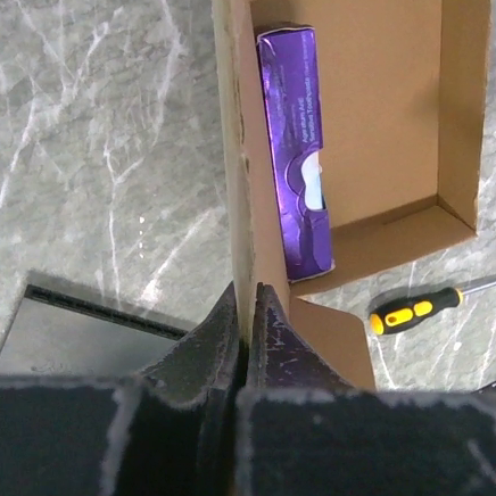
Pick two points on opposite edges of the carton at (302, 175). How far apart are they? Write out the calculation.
True size ≈ 18.5 cm
Endpoints: (284, 27), (315, 276)
Size in pixels = √((315 - 284)² + (276 - 27)²) = 251 px
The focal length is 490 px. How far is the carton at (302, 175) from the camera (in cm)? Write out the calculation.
Depth = focal length · true size / size in pixels = 490 · 18.5 / 251 = 36.1 cm
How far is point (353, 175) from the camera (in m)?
0.430
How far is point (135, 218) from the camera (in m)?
0.390
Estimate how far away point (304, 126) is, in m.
0.344
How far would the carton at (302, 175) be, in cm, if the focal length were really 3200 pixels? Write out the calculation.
Depth = focal length · true size / size in pixels = 3200 · 18.5 / 251 = 235.9 cm
